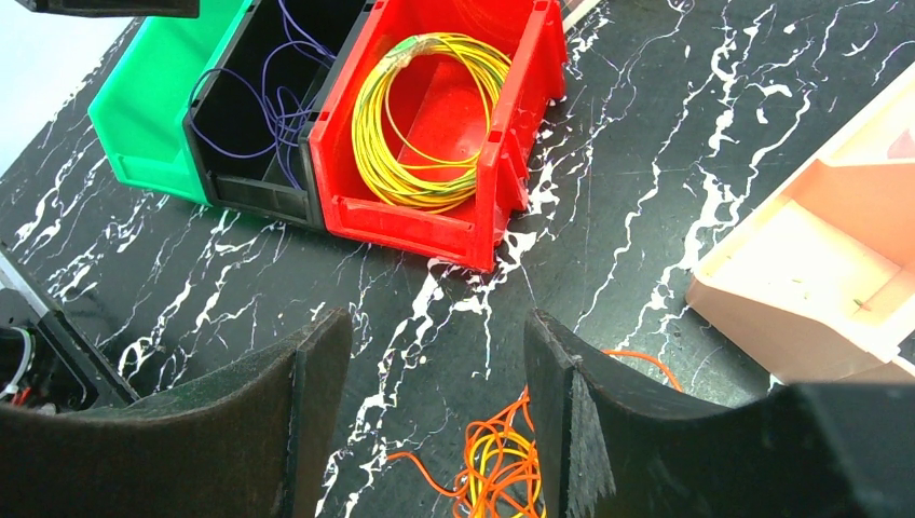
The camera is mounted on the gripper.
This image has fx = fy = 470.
> What's the depth to the red bin at (436,107), in cm?
That's 35.8 centimeters.
> is the green bin at (138,108) more right than the gripper fingers
Reply YES or NO.
NO
> In the approach direction, what's the distance between the fingertips and the green bin at (138,108), in cm?
Estimated 28.6 centimeters.
